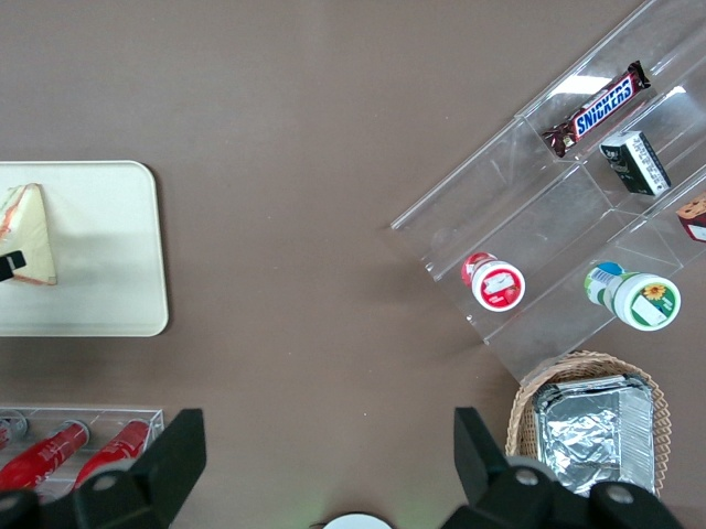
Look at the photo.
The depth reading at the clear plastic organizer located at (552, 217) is 591 millimeters.
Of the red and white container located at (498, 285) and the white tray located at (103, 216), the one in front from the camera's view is the red and white container.
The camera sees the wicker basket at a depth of 611 millimeters.
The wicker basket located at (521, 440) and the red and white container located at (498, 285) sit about 306 millimeters from each other.
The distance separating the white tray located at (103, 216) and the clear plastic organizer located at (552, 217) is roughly 613 millimeters.
